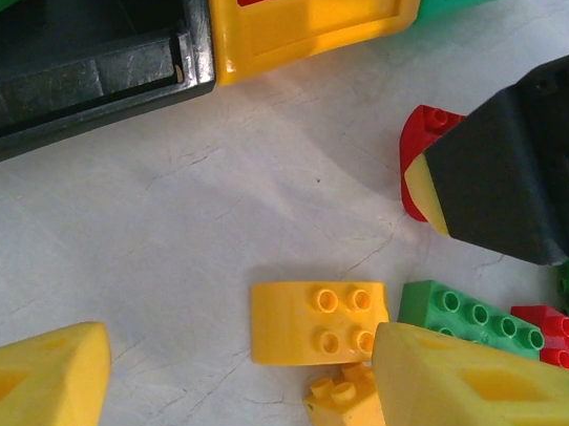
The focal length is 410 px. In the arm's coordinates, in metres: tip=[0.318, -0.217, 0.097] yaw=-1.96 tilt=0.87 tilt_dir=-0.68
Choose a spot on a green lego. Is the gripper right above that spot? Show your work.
Green lego: at (435, 306)
Where the gripper would land: (179, 348)
Error right in the image ≈ 0.110 m
Error up in the image ≈ 0.015 m
Image right, in the arm's axes = (cos(yaw), sin(yaw)) = (cos(-1.96), sin(-1.96)) = (-0.379, -0.925)
Image up, in the arm's axes = (-sin(yaw), cos(yaw)) = (0.925, -0.379)
Move = error right × image right + error up × image up = 0.110 × (-0.379, -0.925) + 0.015 × (0.925, -0.379) = (-0.028, -0.107) m
Goal = tip + move = (0.318, -0.217) + (-0.028, -0.107) = (0.290, -0.324) m
Distance to move = √((-0.028)² + (-0.107)²) = 0.111 m
Lined up (within 0.02 m)? 0.111 ≥ 0.02, so no
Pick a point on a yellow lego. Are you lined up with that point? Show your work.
Yellow lego: at (306, 322)
Where the gripper would land: (179, 348)
Error right in the image ≈ 0.046 m
Error up in the image ≈ 0.008 m
Image right, in the arm's axes = (cos(yaw), sin(yaw)) = (cos(-1.96), sin(-1.96)) = (-0.379, -0.925)
Image up, in the arm's axes = (-sin(yaw), cos(yaw)) = (0.925, -0.379)
Move = error right × image right + error up × image up = 0.046 × (-0.379, -0.925) + 0.008 × (0.925, -0.379) = (-0.010, -0.046) m
Goal = tip + move = (0.318, -0.217) + (-0.010, -0.046) = (0.308, -0.263) m
Distance to move = √((-0.010)² + (-0.046)²) = 0.047 m
Lined up (within 0.02 m)? 0.047 ≥ 0.02, so no
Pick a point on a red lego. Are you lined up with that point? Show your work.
Red lego: at (427, 123)
Where the gripper would land: (179, 348)
Error right in the image ≈ 0.121 m
Error up in the image ≈ 0.107 m
Image right, in the arm's axes = (cos(yaw), sin(yaw)) = (cos(-1.96), sin(-1.96)) = (-0.379, -0.925)
Image up, in the arm's axes = (-sin(yaw), cos(yaw)) = (0.925, -0.379)
Move = error right × image right + error up × image up = 0.121 × (-0.379, -0.925) + 0.107 × (0.925, -0.379) = (0.053, -0.152) m
Goal = tip + move = (0.318, -0.217) + (0.053, -0.152) = (0.371, -0.369) m
Distance to move = √(0.053² + (-0.152)²) = 0.161 m
Lined up (within 0.02 m)? 0.161 ≥ 0.02, so no
